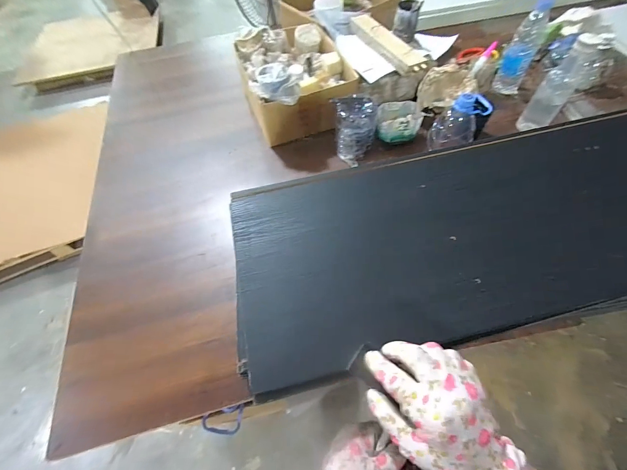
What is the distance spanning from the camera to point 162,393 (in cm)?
44.9

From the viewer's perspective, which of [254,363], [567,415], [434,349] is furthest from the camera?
[567,415]

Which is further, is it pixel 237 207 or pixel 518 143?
pixel 518 143

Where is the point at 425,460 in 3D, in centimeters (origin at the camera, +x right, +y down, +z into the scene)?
(9.1, 18.3, 23.7)

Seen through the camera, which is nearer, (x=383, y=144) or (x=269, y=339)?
(x=269, y=339)

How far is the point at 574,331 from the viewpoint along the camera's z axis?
4.026 feet

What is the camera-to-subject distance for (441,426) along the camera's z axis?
8.75 inches

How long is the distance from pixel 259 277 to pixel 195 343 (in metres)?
0.216

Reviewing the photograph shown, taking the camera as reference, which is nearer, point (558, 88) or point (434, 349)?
point (434, 349)

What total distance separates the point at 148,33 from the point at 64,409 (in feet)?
8.378

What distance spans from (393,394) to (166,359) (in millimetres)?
387

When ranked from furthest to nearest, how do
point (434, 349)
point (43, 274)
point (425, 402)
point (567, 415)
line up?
point (43, 274) → point (567, 415) → point (434, 349) → point (425, 402)

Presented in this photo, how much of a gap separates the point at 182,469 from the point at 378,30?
1.498 metres

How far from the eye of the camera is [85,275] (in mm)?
560

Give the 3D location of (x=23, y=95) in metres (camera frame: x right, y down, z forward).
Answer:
(-1.876, -0.903, 1.890)

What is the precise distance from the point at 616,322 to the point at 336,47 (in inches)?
58.74

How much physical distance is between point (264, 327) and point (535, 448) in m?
1.223

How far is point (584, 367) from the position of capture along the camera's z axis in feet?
3.744

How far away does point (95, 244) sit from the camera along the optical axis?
59.5 cm

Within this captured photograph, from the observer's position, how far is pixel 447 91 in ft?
2.367

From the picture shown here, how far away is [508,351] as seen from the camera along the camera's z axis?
3.722ft

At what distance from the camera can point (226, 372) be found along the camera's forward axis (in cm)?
47.2

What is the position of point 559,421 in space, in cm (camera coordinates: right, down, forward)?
(87.0, 65.9, 103.2)
